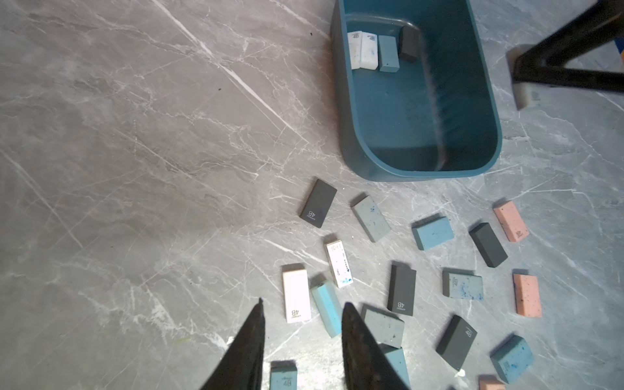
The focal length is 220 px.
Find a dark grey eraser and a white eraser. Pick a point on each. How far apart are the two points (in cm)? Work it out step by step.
Dark grey eraser: at (401, 274), depth ≈ 23.7 cm
White eraser: at (295, 278), depth ≈ 21.7 cm
Difference in the image plane ≈ 11.4 cm
Depth difference = 23.7 − 21.7 = 2.0 cm
Straight-line distance = √(difference in the image plane² + depth difference²) = √(11.4² + 2.0²) = 11.6 cm
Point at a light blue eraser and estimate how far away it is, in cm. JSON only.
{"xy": [434, 233], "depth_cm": 25.3}
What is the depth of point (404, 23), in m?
0.310
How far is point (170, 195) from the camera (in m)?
0.220
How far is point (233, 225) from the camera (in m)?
0.225
